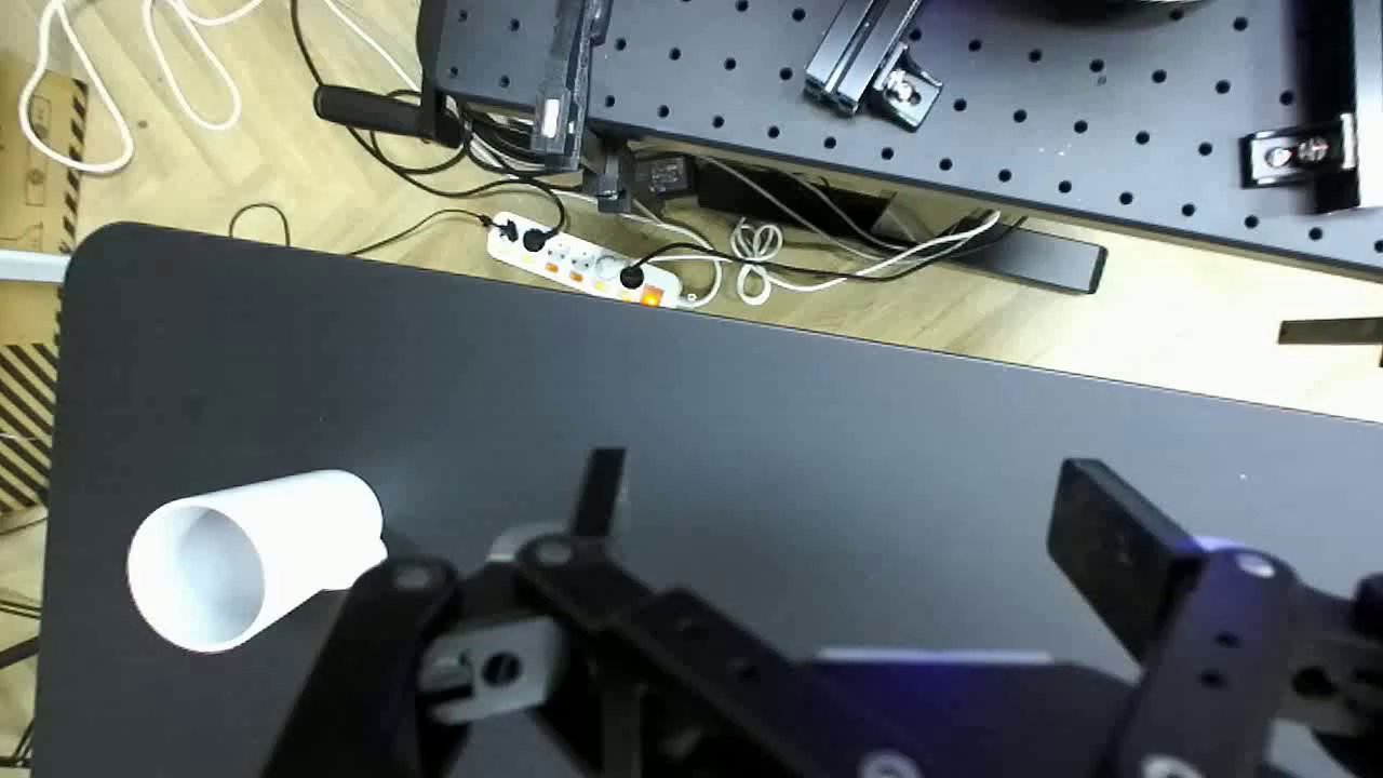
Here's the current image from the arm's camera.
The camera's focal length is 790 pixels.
width of the mug in scene = 8.1cm
camera depth of the power strip = 133.3cm
